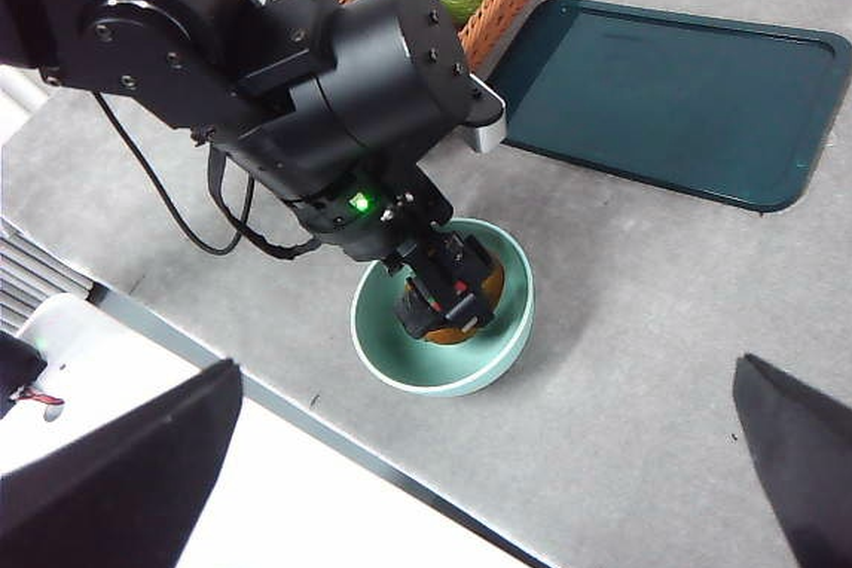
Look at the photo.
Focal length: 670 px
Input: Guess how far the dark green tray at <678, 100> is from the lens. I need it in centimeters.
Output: about 51.3 cm
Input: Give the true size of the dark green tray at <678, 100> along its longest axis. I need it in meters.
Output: about 0.269 m
